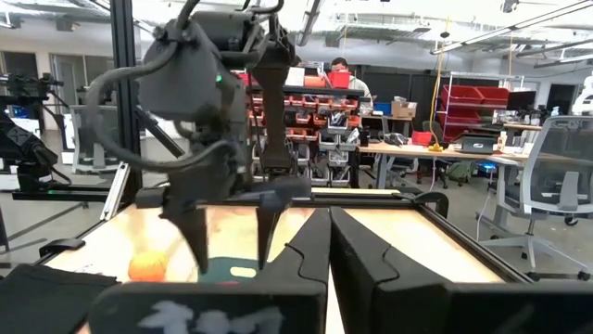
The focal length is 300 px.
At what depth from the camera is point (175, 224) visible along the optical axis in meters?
0.307

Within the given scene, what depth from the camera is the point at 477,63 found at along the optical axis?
15.532 ft

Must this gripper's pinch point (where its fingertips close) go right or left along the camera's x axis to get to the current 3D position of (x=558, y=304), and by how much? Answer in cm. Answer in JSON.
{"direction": "right", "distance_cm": 1.9}

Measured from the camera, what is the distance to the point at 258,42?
0.311m

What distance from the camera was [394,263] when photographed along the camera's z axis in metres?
0.064

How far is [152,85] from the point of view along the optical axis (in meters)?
0.230

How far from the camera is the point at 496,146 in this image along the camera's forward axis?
247.2cm

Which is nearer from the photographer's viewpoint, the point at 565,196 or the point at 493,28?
the point at 565,196

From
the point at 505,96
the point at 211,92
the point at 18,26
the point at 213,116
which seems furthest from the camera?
the point at 18,26

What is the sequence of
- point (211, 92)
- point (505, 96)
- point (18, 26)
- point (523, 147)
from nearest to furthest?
1. point (211, 92)
2. point (523, 147)
3. point (505, 96)
4. point (18, 26)

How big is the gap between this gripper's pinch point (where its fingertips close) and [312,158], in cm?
224.1

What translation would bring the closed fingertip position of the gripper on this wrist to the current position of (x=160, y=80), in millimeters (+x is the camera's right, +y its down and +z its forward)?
(-117, -86, 121)

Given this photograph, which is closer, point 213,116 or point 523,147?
point 213,116

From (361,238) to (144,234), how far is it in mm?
593

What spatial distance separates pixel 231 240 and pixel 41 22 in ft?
18.535

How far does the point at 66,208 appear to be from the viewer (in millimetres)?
2739

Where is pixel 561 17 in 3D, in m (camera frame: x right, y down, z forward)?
(3.827, -2.185, 4.299)

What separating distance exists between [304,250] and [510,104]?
4350 millimetres

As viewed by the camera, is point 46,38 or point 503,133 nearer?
point 503,133

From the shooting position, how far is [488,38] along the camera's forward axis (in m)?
4.619

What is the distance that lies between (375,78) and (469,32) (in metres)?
1.870

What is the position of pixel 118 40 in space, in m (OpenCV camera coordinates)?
(-0.395, -0.281, 0.652)

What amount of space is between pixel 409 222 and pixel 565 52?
571.1cm

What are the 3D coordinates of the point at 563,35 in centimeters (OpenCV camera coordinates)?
(399.4, -198.7, 445.2)

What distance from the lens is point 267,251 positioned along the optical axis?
31.3 centimetres

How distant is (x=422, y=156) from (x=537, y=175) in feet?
2.349

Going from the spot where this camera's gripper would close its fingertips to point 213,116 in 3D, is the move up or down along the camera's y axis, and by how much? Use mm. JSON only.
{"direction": "up", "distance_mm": 62}
